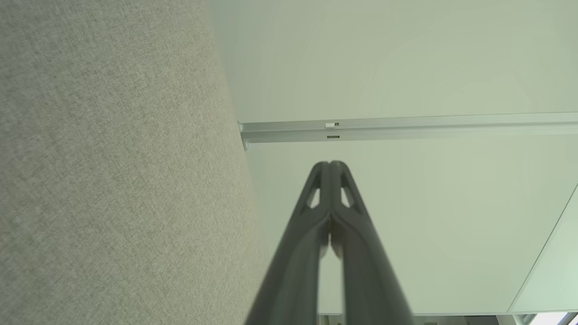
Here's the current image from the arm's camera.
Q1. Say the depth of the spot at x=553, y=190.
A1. 26.9 in

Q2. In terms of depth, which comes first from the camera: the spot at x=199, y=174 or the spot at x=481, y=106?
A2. the spot at x=199, y=174

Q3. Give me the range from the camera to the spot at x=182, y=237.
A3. 10.1 in

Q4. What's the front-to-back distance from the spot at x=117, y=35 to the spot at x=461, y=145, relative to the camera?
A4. 18.6 in

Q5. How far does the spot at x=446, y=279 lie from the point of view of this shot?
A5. 37.7 in

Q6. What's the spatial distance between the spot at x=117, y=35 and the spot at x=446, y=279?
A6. 43.8 in

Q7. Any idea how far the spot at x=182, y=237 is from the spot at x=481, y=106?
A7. 24.7 in

